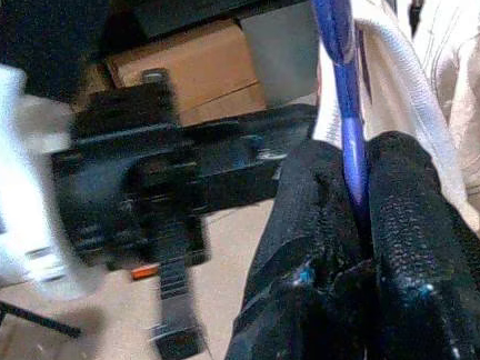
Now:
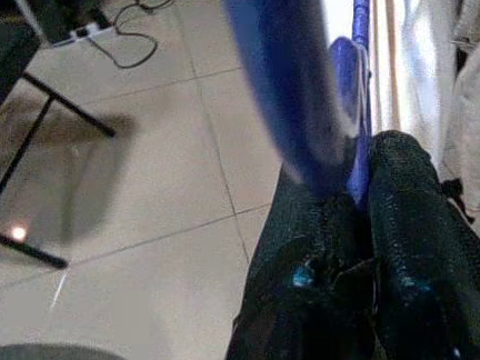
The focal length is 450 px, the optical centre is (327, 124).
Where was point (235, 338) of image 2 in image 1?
on the gripper
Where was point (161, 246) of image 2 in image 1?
out of view
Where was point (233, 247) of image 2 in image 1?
out of view
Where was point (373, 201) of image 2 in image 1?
on the gripper
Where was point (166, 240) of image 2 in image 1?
out of view
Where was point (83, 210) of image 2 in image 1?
out of view
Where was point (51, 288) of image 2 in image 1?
out of view
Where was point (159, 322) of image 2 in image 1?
out of view
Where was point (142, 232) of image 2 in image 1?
out of view
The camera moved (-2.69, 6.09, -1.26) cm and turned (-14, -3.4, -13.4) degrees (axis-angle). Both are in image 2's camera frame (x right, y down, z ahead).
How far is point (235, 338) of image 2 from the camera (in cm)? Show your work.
In image 1: it moves with the camera, so can't triangulate
Depth ≈ 6.0 cm
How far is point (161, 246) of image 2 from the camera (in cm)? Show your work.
In image 1: out of view, so can't triangulate
Depth ≈ 98.9 cm
